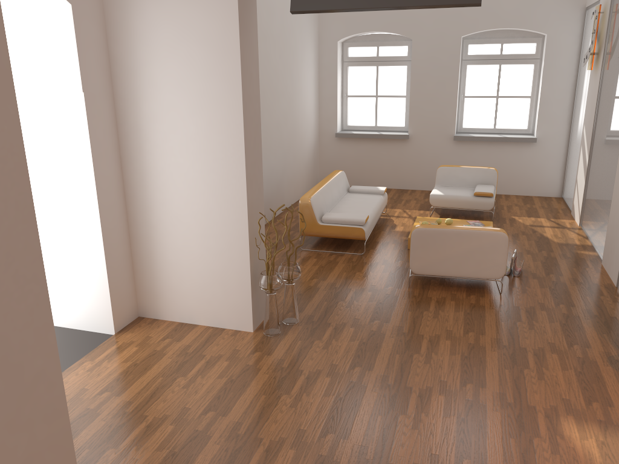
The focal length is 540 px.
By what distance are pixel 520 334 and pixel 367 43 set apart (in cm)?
671

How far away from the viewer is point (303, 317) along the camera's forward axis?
4.82 meters

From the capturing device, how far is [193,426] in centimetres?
336

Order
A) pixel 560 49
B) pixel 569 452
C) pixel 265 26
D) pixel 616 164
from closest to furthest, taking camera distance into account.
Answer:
pixel 569 452 → pixel 616 164 → pixel 265 26 → pixel 560 49

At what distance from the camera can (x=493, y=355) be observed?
4.15 m

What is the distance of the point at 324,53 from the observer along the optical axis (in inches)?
377

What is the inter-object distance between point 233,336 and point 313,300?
98 cm

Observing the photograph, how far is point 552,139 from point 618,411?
6.39 metres

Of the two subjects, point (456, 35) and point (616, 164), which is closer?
point (616, 164)

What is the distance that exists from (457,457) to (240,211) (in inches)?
92.3

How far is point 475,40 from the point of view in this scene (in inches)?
358

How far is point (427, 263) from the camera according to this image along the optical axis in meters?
5.27

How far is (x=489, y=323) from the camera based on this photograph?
4.66m

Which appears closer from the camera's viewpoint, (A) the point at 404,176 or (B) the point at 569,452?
(B) the point at 569,452

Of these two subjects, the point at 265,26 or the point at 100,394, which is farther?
the point at 265,26

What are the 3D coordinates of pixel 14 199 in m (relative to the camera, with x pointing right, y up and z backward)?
(-1.14, 0.12, -2.07)

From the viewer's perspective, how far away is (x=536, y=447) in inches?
124

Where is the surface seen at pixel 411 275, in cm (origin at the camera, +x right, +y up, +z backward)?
(102, -43, -535)

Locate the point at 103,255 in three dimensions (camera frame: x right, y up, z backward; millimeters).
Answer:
(-1675, -189, -4349)

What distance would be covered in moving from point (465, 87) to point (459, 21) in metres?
1.13

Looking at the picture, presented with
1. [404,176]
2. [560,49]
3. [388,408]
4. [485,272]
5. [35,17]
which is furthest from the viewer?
[404,176]

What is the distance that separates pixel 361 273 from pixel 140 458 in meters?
3.25

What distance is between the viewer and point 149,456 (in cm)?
310
